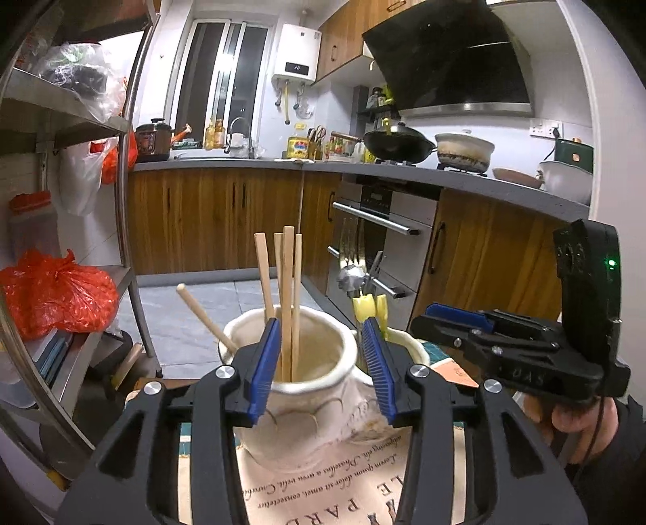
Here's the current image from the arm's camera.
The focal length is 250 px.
Input: Camera-to-mat at (343,477) range?
Output: around 6.2 in
Input: Less than 20 in between the lens and the counter at (364,167)? Write 1 for yes and 0 for no.
Output: 0
Input: Which one is deeper in the image, the point at (199,309) or the oven at (376,242)?
Output: the oven at (376,242)
Input: Depth check: which is nearer the camera, the point at (457,316) or the point at (339,156)?
Output: the point at (457,316)
Input: Which of the two, the point at (321,80) or the point at (332,220), is further from the camera?
Output: the point at (321,80)
Input: I need to know: is the point at (335,62) over 110 in from the camera? Write 1 for yes and 0 for no.
Output: 0
Input: What is the depth value of the point at (401,368)?
Output: around 3.4 in
Input: Let me check the distance from the counter at (364,167) to the mat at (343,477).
Output: around 36.2 in
